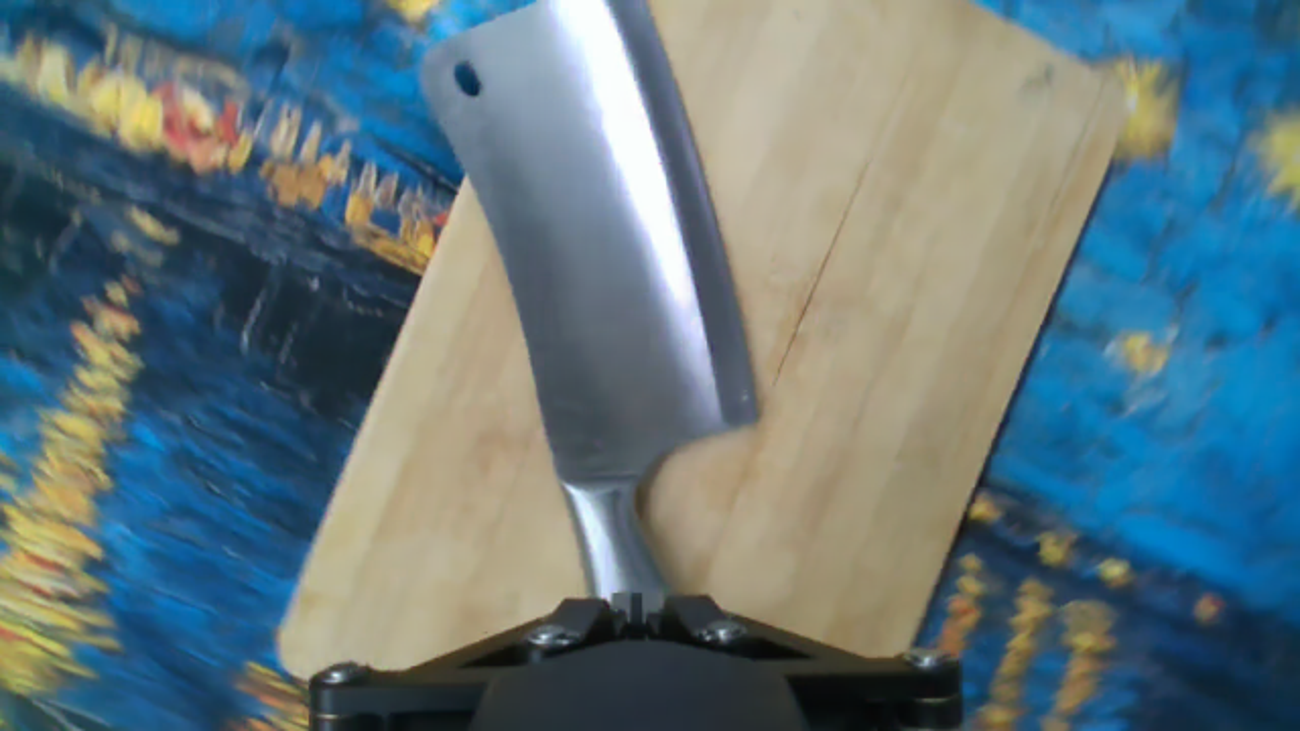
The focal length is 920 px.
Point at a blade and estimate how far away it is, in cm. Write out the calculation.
Position in the image: (549, 84)
Opposite edges: (506, 267), (707, 196)
Size in the image = √((707 − 506)² + (267 − 196)²) = 213 px
True size ≈ 7.9 cm
Distance from the camera = focal length × true size ÷ size in the image = 920 × 7.9 ÷ 213 = 34.1 cm
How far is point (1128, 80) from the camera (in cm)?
39.5
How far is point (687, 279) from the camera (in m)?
0.343
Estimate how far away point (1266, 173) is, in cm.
41.3
